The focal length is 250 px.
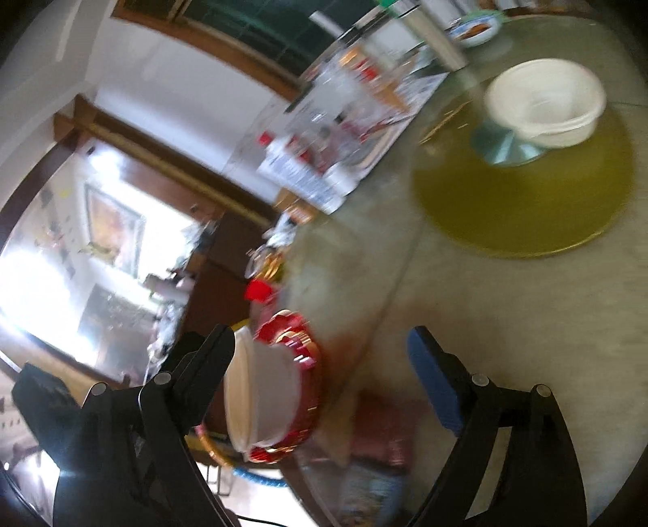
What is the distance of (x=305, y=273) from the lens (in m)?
0.48

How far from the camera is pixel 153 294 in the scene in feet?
3.73

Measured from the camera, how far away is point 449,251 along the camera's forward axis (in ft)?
0.83

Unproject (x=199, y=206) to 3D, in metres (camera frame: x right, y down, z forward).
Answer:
(-0.810, -0.385, 1.495)

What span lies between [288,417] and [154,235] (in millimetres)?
2922

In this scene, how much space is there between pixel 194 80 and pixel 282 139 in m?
1.48

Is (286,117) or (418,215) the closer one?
(418,215)

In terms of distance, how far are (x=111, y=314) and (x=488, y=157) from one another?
4.862 feet

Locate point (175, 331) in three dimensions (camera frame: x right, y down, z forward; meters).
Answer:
(-0.702, 0.322, 1.030)

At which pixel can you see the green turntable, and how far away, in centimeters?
[526,211], 17.1 centimeters

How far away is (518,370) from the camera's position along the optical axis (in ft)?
0.47

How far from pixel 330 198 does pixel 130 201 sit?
8.683 ft

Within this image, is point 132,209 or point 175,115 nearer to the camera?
point 175,115

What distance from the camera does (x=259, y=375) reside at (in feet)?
0.67

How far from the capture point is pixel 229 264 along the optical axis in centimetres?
137.2

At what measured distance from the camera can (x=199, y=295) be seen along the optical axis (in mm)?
1166

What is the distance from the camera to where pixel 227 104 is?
1.37m

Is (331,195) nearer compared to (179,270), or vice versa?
(331,195)
